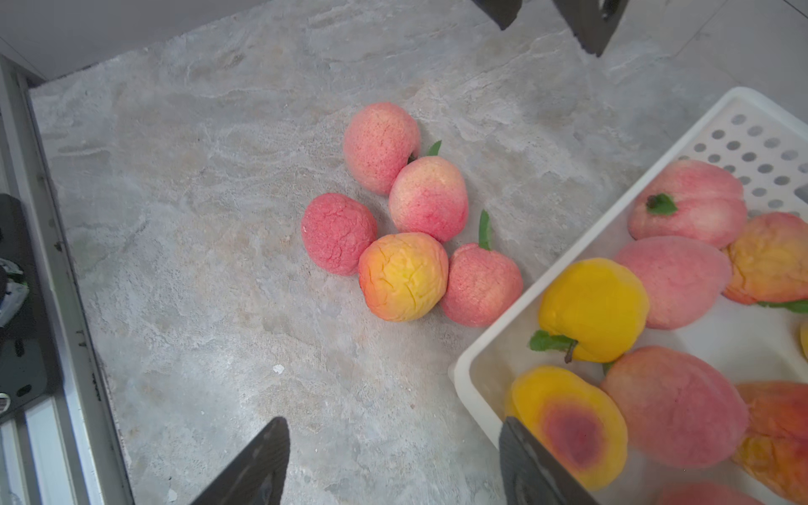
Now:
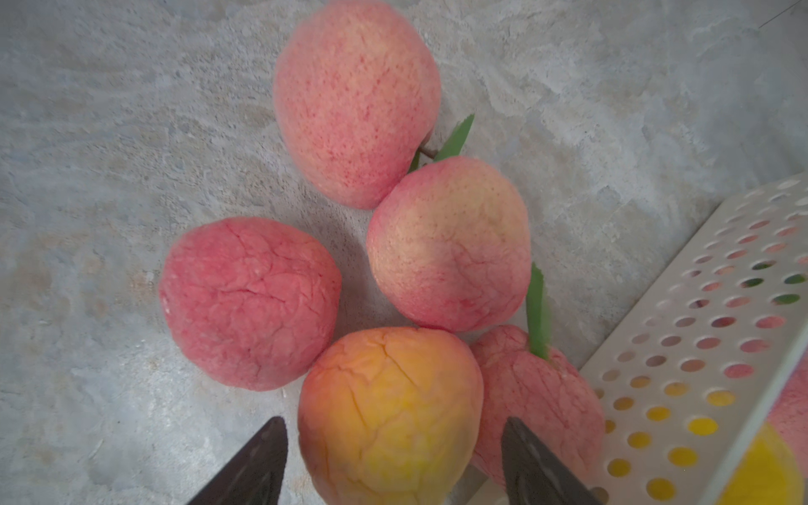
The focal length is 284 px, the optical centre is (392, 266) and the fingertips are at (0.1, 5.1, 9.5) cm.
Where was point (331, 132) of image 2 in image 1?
[368, 154]
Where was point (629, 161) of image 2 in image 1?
[565, 154]
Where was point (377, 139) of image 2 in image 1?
[387, 153]
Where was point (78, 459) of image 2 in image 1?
[258, 318]
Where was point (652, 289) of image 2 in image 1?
[590, 231]
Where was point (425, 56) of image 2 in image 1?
[407, 117]
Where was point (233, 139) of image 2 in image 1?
[323, 174]
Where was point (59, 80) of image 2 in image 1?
[252, 160]
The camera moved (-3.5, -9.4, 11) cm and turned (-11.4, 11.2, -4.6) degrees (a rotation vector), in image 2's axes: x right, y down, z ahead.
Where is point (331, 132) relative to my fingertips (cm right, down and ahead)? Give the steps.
Same point in image 1: (368, 154)
Lens distortion: small, but non-square pixels can throw off triangulation
Depth by eye: about 10.4 cm
Right of the camera: about -2.2 cm
Down from the camera: about -4.6 cm
From the fingertips = (right, down, depth) - fingertips = (-2.2, -4.6, 10.4) - (0.1, 5.1, 9.5) = (-2.3, -9.7, 0.9) cm
Is that point where the fingertips would close? no
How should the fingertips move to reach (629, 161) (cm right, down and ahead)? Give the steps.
Same point in image 1: (565, 154)
Lens distortion: small
Corrected for the turn = (565, 154) rotated by (11.4, -11.2, 4.6) degrees = (519, 110)
Disparity in x = 519 - 629 = -110 px
Pixels from centre = 519 - 392 = 127 px
Depth = (focal length * move right - pixels from centre * move ahead) / disparity = (284 * (-3.5) - 127 * 11) / (-110) = (-994 - 1397) / (-110) = -2391 / (-110) = 21.7 cm
Right of the camera: about 18.2 cm
Down from the camera: about -7.5 cm
From the fingertips = (right, down, depth) - fingertips = (18.2, -7.5, 21.7) - (0.1, 5.1, 9.5) = (18.1, -12.6, 12.2) cm
Is that point where the fingertips would close? no
